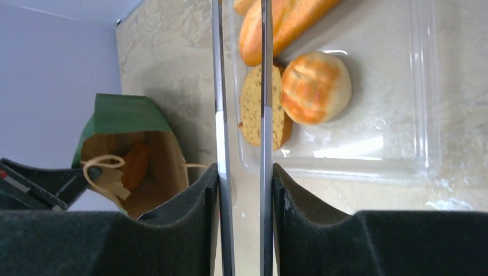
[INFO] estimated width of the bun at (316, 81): 7.5 cm
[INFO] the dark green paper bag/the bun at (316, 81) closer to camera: the bun
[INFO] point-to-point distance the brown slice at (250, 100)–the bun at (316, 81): 11.3 cm
